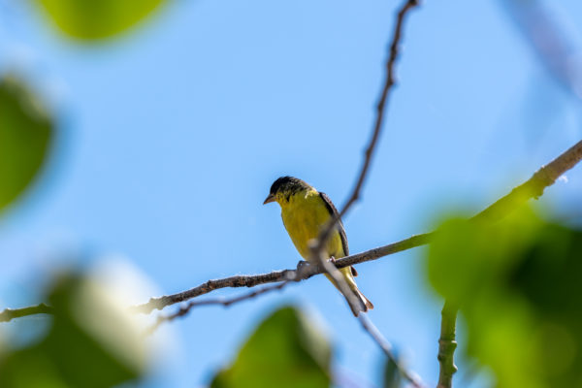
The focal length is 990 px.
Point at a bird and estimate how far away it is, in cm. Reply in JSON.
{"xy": [309, 226], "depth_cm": 61.1}
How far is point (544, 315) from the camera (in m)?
0.255
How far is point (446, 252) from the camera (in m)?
0.256
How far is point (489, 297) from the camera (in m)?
0.255
